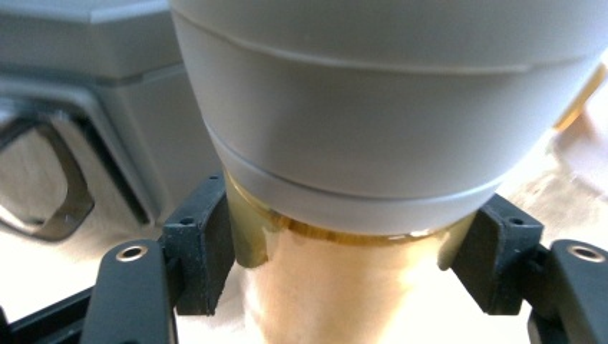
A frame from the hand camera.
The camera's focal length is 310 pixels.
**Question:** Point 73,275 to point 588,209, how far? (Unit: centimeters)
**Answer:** The distance separating point 73,275 and point 588,209 is roughly 30.8 centimeters.

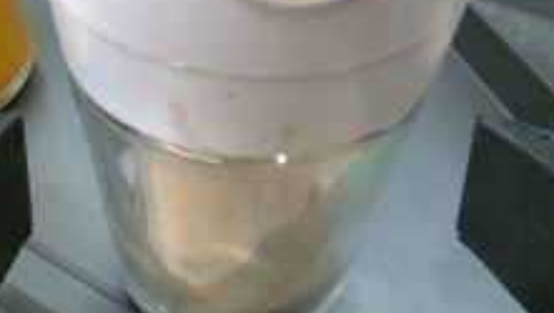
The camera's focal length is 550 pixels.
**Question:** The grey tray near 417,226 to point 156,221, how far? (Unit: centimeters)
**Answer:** The distance separating the grey tray near 417,226 and point 156,221 is roughly 9.6 centimeters.

